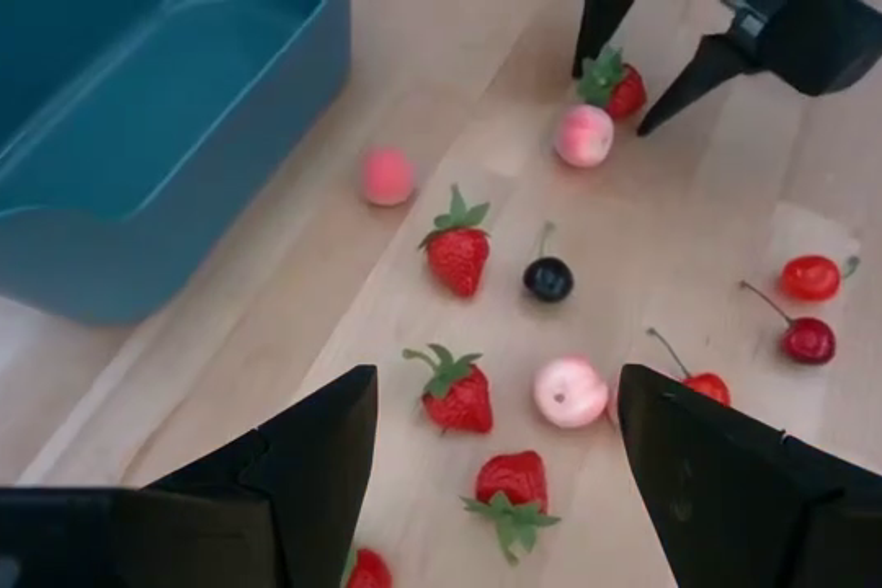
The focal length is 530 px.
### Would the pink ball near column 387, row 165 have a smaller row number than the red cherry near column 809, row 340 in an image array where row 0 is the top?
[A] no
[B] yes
[B] yes

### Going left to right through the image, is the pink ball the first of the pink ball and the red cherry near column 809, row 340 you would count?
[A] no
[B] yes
[B] yes

